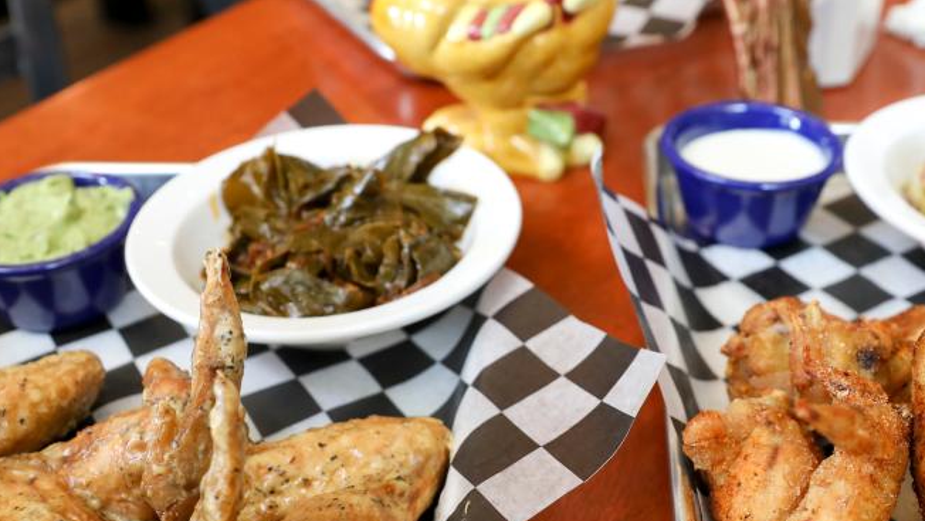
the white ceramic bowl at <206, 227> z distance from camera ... 21 in
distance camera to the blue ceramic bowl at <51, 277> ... 19 in
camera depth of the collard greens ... 20 in
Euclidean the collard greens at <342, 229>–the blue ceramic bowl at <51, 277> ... 4 in
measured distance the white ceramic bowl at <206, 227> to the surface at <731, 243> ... 9 in
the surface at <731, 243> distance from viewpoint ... 22 in
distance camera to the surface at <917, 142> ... 23 in
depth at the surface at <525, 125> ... 24 in
